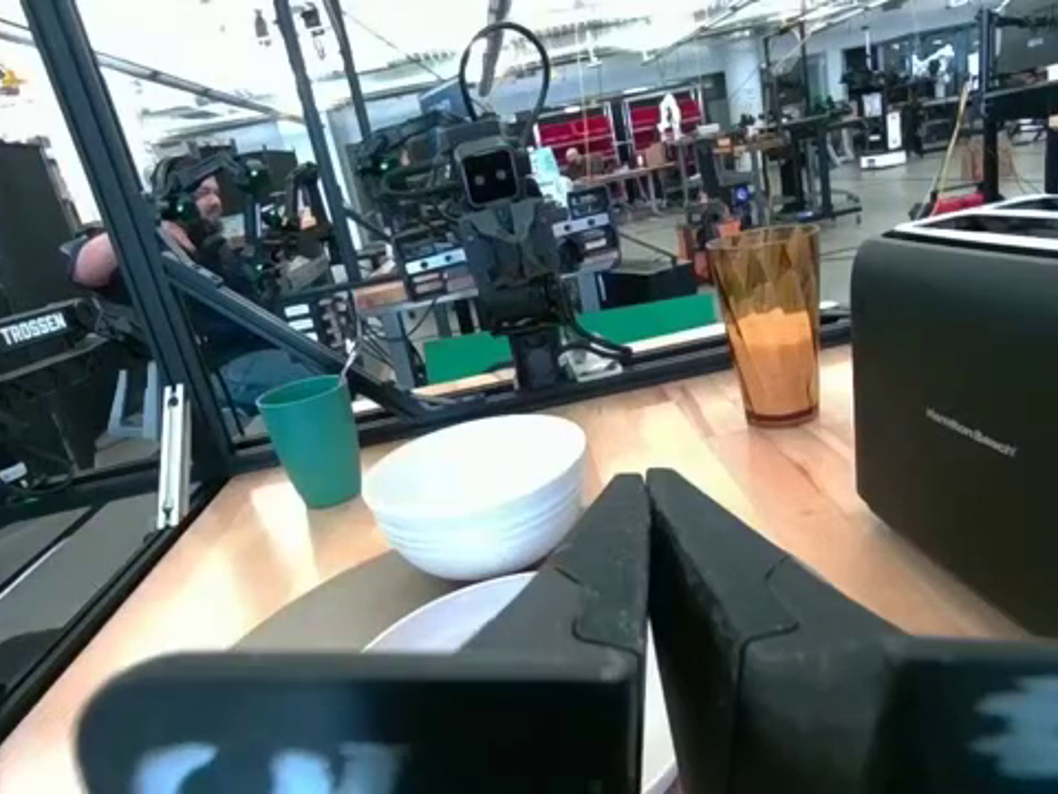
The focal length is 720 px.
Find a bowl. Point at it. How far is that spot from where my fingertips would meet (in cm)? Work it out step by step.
Where the fingertips would meet: pixel (635, 520), depth ≈ 10.9 cm
Bowl: pixel (501, 510), depth ≈ 41.8 cm
Forward = object depth - fingertip depth = 41.8 - 10.9 = 30.9 cm
Right of the fingertips ≈ -4.8 cm
Down from the fingertips ≈ 4.7 cm
Distance = √(forward² + right² + down²) = √(30.9² + (-4.8)² + 4.7²) = 31.6 cm
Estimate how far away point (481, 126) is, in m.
0.617
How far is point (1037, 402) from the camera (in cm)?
28.3
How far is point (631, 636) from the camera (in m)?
0.061
